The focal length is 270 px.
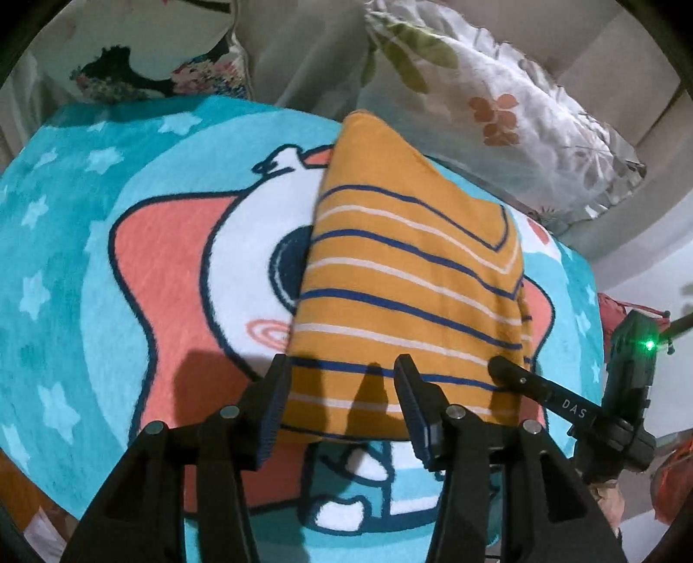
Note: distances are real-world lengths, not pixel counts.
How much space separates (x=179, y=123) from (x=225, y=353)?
278mm

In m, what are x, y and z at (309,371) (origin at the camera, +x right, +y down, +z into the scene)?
(-0.020, 0.046, 0.148)

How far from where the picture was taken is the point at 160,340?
16.1 cm

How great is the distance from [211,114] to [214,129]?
36 mm

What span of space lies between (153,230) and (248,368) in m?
0.147

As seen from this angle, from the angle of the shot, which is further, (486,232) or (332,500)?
(486,232)

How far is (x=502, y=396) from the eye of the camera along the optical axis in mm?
178

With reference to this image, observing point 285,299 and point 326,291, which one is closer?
point 326,291

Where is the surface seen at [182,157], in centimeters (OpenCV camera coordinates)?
(-17.0, -14.1, 21.6)

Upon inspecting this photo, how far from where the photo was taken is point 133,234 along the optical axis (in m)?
0.177

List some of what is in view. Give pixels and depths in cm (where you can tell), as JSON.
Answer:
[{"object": "orange garment", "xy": [407, 277], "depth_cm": 17.7}, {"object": "turquoise cartoon rug", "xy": [87, 243]}]

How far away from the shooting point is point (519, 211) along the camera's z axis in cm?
37.0

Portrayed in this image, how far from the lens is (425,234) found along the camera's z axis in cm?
19.4

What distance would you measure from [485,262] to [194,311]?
244 millimetres

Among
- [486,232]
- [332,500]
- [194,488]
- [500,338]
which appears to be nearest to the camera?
[194,488]

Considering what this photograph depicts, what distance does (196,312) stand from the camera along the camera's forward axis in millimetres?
177

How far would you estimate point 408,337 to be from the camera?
0.165 meters

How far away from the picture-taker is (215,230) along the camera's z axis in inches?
7.97
